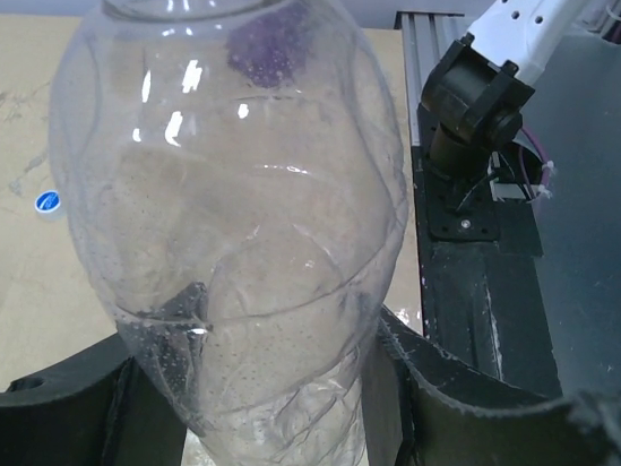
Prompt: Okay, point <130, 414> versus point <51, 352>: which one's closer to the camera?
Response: point <130, 414>

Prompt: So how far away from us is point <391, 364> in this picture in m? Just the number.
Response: 0.089

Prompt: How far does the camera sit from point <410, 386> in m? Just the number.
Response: 0.079

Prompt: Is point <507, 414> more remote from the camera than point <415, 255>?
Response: No.

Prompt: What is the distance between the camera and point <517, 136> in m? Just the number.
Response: 0.523

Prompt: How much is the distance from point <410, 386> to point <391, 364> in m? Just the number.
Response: 0.010

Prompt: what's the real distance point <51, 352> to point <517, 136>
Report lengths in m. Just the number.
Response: 0.545

